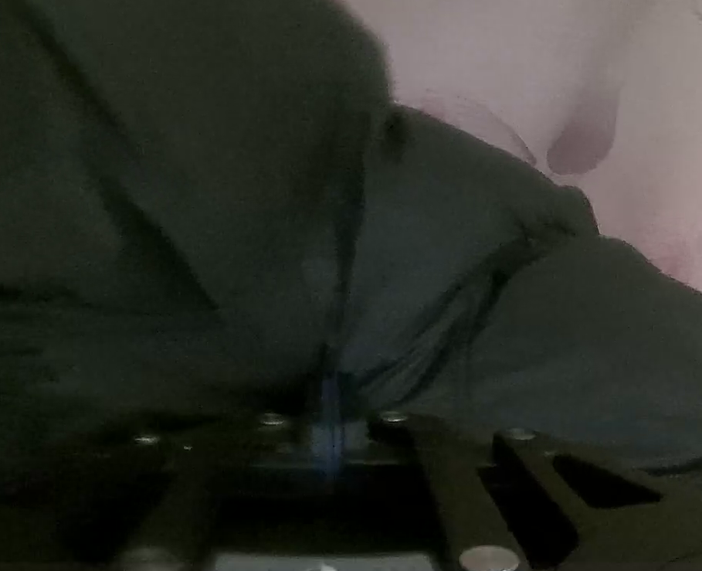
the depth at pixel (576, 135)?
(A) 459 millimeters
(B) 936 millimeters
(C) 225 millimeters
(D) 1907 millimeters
(A) 459 millimeters
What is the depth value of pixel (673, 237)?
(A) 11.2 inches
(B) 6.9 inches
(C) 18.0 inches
(C) 18.0 inches
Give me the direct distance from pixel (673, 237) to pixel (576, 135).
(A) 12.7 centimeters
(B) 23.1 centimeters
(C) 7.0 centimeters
(A) 12.7 centimeters
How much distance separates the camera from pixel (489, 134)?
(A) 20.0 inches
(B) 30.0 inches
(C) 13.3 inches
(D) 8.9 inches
(A) 20.0 inches
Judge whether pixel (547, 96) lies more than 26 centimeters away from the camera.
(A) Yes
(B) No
(A) Yes
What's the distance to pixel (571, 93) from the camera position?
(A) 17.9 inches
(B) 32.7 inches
(A) 17.9 inches
